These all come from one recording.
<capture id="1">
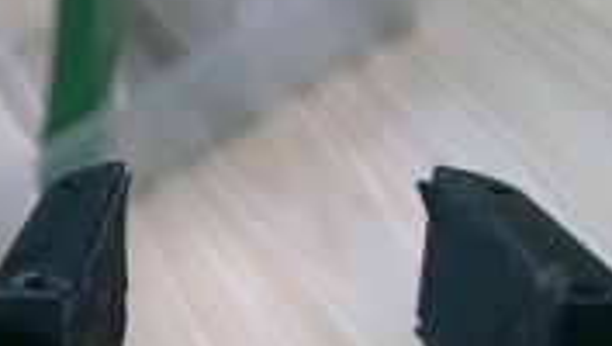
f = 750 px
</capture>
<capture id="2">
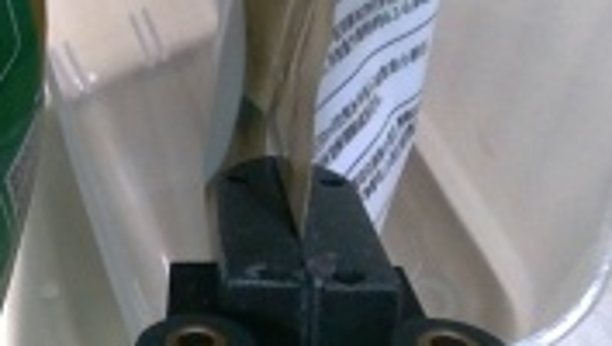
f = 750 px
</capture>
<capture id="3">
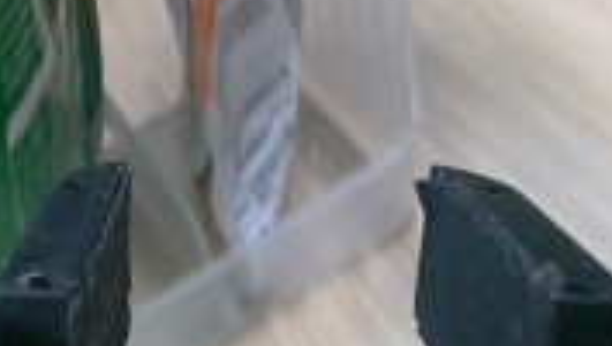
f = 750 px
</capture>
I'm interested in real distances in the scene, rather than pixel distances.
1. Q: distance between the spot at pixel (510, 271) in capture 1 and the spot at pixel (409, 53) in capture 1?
Around 0.235 metres, point to point.
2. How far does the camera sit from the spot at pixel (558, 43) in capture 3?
I'd estimate 0.328 metres.
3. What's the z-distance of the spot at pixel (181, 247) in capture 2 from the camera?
0.202 metres.
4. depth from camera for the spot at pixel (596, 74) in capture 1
0.285 metres from the camera.
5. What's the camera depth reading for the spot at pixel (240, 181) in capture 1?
I'd say 0.286 metres.
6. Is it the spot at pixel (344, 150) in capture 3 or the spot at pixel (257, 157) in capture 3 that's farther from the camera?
The spot at pixel (344, 150) in capture 3 is the more distant one.
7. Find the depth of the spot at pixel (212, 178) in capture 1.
Estimated at 0.290 metres.
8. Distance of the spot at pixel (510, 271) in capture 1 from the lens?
Looks like 0.083 metres.
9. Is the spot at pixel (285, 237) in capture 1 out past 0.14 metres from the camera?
Yep
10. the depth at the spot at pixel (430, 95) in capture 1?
It's 0.294 metres away.
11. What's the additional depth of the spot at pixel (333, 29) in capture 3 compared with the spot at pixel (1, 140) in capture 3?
I'd say 0.139 metres.
